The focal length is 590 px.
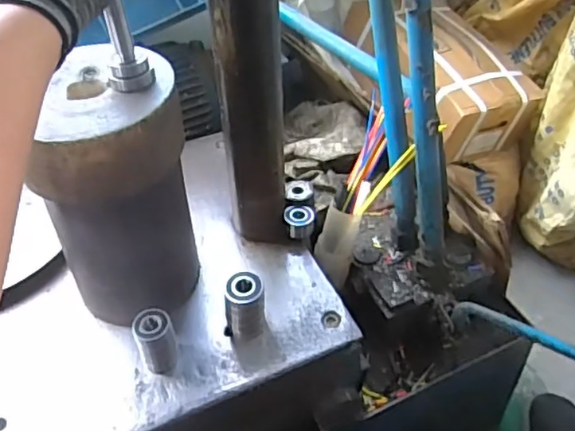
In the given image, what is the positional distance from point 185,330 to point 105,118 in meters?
0.261

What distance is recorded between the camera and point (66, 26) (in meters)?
0.335

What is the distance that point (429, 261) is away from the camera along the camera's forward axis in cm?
74.2

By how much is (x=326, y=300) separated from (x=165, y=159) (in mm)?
245

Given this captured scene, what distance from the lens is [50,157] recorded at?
1.483 feet

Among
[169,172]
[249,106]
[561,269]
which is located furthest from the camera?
[561,269]

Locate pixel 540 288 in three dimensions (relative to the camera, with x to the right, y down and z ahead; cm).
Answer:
(49.5, 13.7, 120.3)

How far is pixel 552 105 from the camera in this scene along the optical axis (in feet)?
3.580

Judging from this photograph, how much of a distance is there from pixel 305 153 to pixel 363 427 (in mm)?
399

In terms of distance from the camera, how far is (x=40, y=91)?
0.326 metres

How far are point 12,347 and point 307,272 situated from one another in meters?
0.317

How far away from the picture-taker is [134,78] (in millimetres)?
485

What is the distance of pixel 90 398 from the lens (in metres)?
0.603

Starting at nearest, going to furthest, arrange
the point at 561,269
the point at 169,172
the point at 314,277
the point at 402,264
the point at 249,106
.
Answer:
1. the point at 169,172
2. the point at 249,106
3. the point at 314,277
4. the point at 402,264
5. the point at 561,269

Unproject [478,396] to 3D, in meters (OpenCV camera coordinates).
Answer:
(0.285, 0.267, 0.939)

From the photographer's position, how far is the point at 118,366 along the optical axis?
62.7 centimetres

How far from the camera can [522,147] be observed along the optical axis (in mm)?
1222

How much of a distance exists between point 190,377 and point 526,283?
32.96 inches

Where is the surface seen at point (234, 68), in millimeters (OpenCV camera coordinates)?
(-50, -139, 541)

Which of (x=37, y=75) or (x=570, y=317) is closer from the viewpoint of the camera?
(x=37, y=75)

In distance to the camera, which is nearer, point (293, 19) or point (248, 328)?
point (248, 328)

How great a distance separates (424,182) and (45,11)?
47.0 cm

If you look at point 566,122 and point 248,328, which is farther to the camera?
point 566,122
